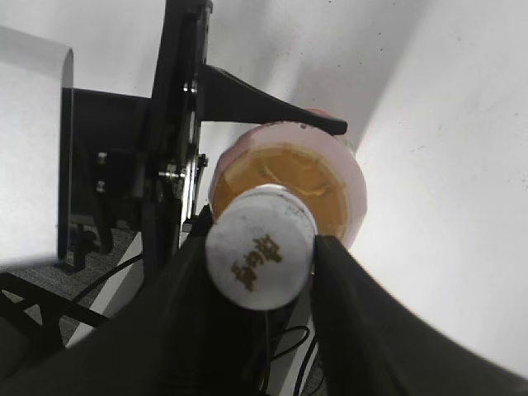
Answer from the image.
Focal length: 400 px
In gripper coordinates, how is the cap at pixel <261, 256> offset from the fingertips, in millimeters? left 0 millimetres, up 13 millimetres, back 14 millimetres
